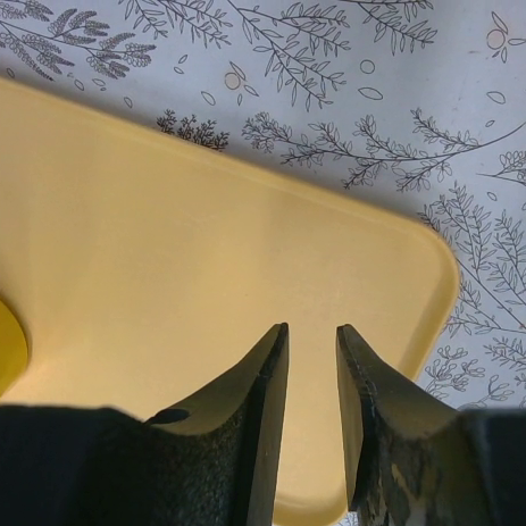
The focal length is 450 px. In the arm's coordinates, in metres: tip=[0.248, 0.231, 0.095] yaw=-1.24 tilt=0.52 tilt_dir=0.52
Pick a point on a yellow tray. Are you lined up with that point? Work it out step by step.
Yellow tray: pixel (144, 252)
Where the gripper would land: (331, 254)
Error right in the image ≈ -0.100 m
Error up in the image ≈ -0.002 m
Image right, in the arm's axes = (cos(yaw), sin(yaw)) = (cos(-1.24), sin(-1.24)) = (0.325, -0.946)
Image up, in the arm's axes = (-sin(yaw), cos(yaw)) = (0.946, 0.325)
Move = error right * image right + error up * image up = -0.100 * (0.325, -0.946) + (-0.002) * (0.946, 0.325) = (-0.034, 0.094) m
New position = tip + move = (0.248, 0.231) + (-0.034, 0.094) = (0.214, 0.325) m
Length of the move = sqrt((-0.034)^2 + 0.094^2) = 0.100 m
Lined up (within 0.02 m)? 0.100 >= 0.02, so no
